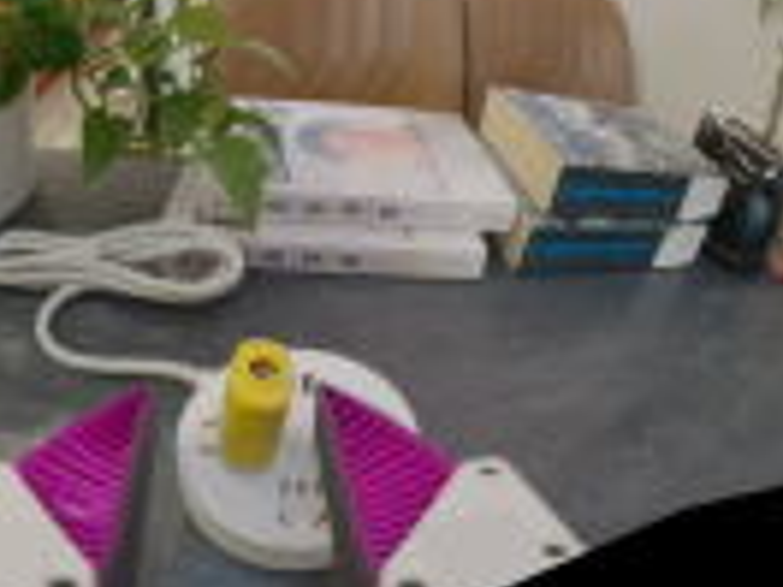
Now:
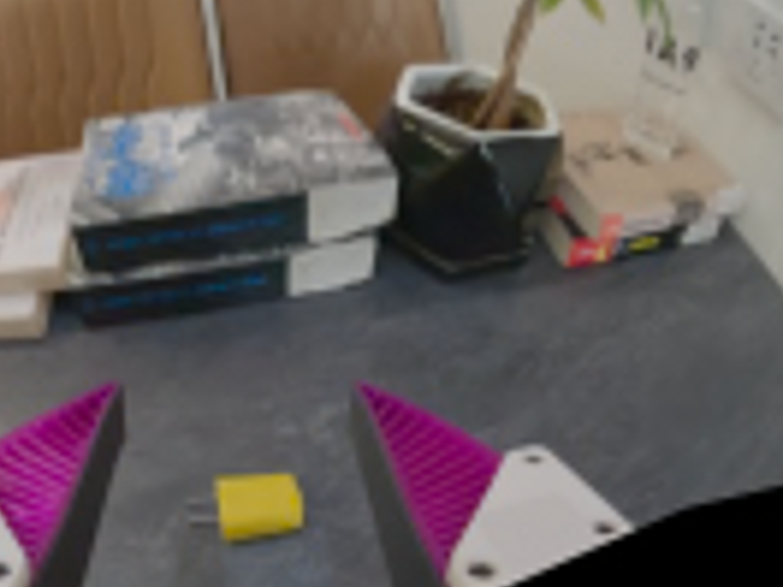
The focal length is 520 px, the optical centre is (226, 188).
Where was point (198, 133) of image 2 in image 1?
[595, 118]
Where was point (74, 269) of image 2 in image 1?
[534, 211]
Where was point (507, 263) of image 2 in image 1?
[756, 265]
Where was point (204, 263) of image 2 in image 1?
[624, 224]
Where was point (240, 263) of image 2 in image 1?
[642, 229]
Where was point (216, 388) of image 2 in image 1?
[637, 330]
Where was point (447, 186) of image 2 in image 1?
[748, 194]
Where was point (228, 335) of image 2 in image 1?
[626, 291]
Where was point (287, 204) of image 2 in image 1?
[680, 184]
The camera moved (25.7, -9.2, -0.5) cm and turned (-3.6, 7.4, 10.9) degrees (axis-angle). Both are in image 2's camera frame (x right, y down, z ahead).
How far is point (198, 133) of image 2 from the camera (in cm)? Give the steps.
In image 1: (595, 118)
Lens distortion: too large to triangulate
Depth ≈ 37.7 cm
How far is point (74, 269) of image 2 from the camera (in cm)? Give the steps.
In image 1: (534, 211)
Lens distortion: too large to triangulate
Depth ≈ 33.1 cm
